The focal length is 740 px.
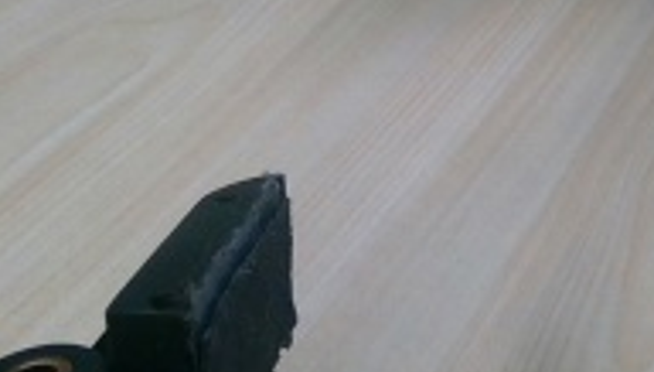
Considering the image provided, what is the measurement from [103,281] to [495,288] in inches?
3.63

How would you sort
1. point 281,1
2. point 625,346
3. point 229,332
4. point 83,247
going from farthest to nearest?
point 281,1 → point 83,247 → point 625,346 → point 229,332

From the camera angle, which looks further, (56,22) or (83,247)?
(56,22)

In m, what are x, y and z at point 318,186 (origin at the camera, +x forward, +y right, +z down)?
(0.198, -0.002, 0.000)

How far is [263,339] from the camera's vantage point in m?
0.090

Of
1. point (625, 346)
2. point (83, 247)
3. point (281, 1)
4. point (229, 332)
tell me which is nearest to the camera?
point (229, 332)

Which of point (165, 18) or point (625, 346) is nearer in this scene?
point (625, 346)

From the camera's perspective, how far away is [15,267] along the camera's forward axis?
186 millimetres

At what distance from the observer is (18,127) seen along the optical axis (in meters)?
0.215

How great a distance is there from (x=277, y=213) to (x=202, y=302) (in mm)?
24

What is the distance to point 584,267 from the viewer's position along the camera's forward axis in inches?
6.95

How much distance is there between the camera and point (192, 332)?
0.232 feet

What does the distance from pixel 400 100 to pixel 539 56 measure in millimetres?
50

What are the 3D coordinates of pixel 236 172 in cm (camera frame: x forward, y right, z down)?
(20.2, -2.3, -0.4)

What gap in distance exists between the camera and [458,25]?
0.238 m

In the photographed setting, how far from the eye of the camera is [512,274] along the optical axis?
6.94 inches

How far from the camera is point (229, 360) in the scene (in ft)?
0.258

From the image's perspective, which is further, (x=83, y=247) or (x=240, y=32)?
(x=240, y=32)

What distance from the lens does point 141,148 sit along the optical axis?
20.9 cm

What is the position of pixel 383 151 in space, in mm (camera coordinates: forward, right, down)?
(204, 16, -9)

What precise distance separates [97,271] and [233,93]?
0.065 m

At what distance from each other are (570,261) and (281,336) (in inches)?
4.06

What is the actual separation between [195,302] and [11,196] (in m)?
0.144
